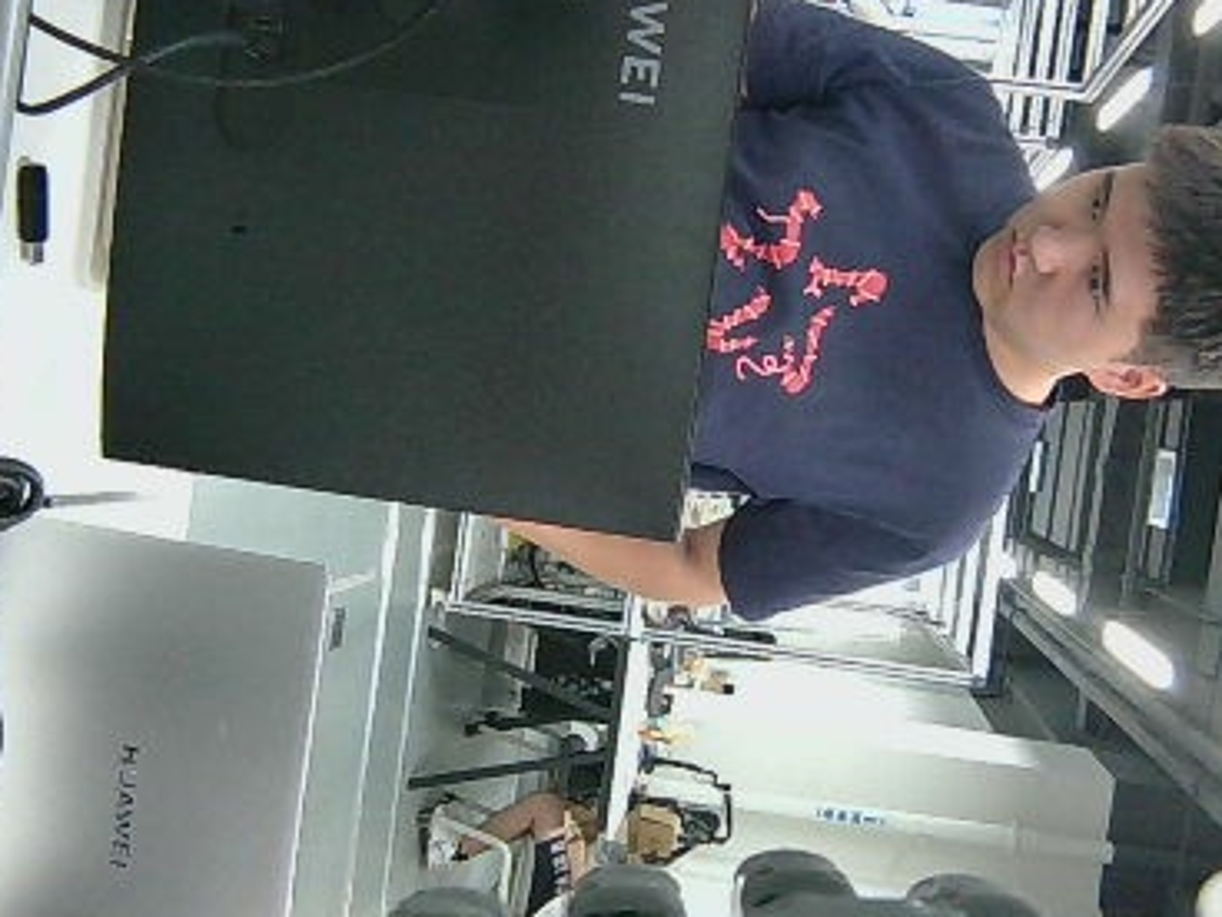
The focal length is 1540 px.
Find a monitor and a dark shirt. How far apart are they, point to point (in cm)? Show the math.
Monitor: pixel (436, 127), depth ≈ 75.6 cm
Dark shirt: pixel (884, 327), depth ≈ 106.1 cm
Difference in the image plane ≈ 26.9 cm
Depth difference = 106.1 - 75.6 = 30.5 cm
Distance = √(difference in the image plane² + depth difference²) = √(26.9² + 30.5²) = 40.7 cm
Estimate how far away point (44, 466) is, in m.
0.858
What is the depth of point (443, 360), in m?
0.764
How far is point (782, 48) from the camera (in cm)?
106.5
